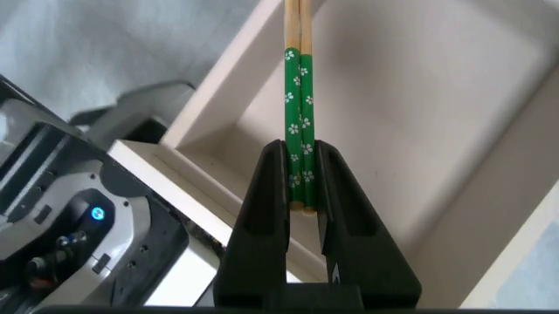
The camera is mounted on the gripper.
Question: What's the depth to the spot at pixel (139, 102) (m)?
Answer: 0.623 meters

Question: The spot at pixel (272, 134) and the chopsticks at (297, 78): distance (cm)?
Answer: 29.8 centimeters

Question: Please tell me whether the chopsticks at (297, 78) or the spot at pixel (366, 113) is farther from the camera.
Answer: the spot at pixel (366, 113)

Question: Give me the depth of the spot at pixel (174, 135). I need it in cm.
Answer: 30.7 centimeters

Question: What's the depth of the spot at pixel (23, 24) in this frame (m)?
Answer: 0.929 meters

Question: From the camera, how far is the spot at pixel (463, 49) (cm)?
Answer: 42.9 centimeters

